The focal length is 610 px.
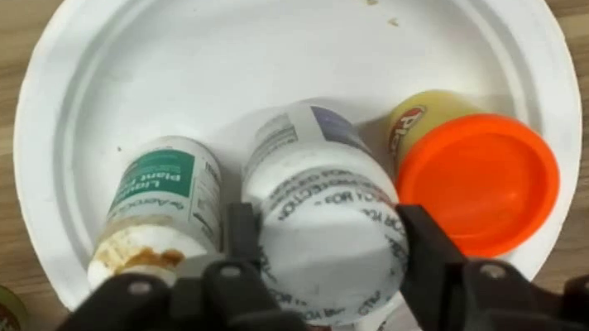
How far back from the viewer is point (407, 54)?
0.242 metres

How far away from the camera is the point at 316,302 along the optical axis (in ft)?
0.545

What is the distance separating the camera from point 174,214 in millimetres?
189

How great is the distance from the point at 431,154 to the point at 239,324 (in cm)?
11.6

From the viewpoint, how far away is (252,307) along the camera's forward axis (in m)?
0.112

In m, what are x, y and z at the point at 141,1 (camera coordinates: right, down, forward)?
(-0.054, -0.058, 0.208)

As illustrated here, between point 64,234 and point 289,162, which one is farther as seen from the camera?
point 64,234

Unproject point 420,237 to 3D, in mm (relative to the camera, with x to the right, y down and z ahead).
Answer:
(30, 18, 154)

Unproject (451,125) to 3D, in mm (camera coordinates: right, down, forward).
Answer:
(49, -13, 199)

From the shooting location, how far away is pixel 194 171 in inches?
8.80

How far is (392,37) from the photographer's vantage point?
239 mm

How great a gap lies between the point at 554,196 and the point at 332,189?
0.297ft

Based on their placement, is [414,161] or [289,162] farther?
[414,161]

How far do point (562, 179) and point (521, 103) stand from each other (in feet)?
0.118

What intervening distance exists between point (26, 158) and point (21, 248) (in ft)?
0.200

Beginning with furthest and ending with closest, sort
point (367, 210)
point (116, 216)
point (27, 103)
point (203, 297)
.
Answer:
point (27, 103) > point (116, 216) > point (367, 210) > point (203, 297)

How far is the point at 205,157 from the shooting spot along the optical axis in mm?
241

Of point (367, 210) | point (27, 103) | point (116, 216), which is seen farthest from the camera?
point (27, 103)

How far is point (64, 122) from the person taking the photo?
22.4 cm

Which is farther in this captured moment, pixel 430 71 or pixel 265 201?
pixel 430 71

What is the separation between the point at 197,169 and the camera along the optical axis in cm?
22.7

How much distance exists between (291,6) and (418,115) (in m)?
0.062

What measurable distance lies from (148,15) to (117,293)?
134mm
